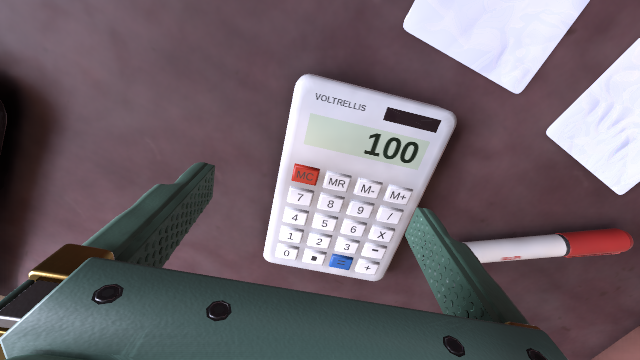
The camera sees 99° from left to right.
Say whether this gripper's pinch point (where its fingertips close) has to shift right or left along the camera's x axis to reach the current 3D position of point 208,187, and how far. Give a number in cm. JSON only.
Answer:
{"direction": "left", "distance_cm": 5.3}

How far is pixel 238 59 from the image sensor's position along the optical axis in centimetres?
16.8

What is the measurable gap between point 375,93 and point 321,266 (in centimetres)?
13.7

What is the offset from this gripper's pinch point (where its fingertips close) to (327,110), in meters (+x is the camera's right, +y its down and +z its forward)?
(0.007, -0.053, 0.010)

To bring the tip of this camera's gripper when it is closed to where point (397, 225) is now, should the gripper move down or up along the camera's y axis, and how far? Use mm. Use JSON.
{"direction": "down", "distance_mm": 21}

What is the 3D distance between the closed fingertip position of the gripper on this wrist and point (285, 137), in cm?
4.8

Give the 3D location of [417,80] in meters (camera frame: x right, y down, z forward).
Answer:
(0.062, -0.063, 0.173)

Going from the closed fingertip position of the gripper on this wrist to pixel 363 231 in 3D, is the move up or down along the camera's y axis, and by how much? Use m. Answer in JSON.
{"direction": "down", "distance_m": 0.025}

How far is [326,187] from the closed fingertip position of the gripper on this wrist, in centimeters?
3.2

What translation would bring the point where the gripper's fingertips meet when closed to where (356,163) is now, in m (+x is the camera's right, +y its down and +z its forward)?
(0.026, -0.023, 0.025)

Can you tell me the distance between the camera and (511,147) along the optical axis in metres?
0.19

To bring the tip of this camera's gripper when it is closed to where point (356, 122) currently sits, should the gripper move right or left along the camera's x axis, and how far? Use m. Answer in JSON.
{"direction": "right", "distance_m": 0.024}

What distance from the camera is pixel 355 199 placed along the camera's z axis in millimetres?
190

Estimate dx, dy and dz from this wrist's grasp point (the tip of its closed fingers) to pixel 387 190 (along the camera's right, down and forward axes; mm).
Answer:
(48, -5, 33)

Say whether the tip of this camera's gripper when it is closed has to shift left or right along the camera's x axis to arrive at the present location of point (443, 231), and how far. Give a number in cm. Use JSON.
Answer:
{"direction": "right", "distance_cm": 6.2}

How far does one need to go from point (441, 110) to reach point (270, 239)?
0.479 ft

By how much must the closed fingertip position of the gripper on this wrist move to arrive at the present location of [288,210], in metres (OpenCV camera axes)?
(-0.020, 0.009, 0.040)

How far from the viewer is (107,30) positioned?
16.1cm

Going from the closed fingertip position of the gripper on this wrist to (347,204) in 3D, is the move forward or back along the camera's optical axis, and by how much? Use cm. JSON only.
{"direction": "forward", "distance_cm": 4.0}

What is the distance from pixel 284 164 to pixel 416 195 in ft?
0.30
